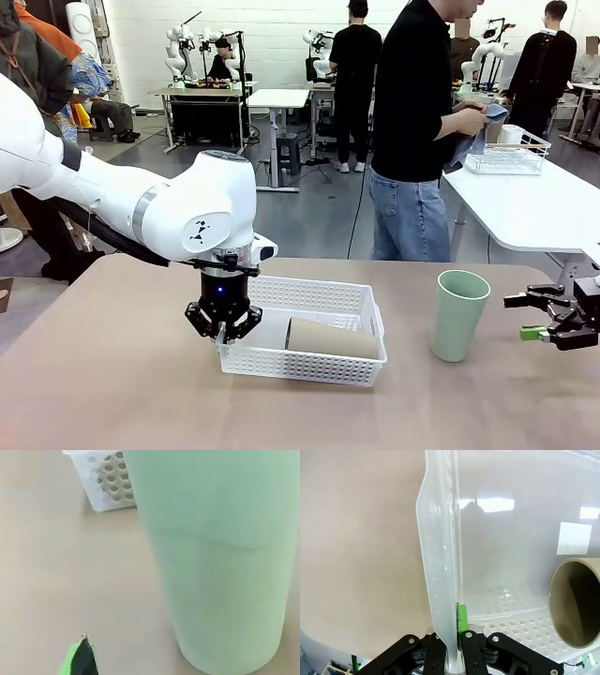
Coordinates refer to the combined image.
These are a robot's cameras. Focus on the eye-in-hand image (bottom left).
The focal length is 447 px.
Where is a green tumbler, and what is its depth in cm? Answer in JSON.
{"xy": [217, 530], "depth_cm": 18.3}
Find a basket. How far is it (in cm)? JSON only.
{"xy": [100, 453], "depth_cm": 35.0}
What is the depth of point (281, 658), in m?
0.27
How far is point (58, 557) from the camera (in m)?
0.35
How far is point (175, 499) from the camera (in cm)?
17.6
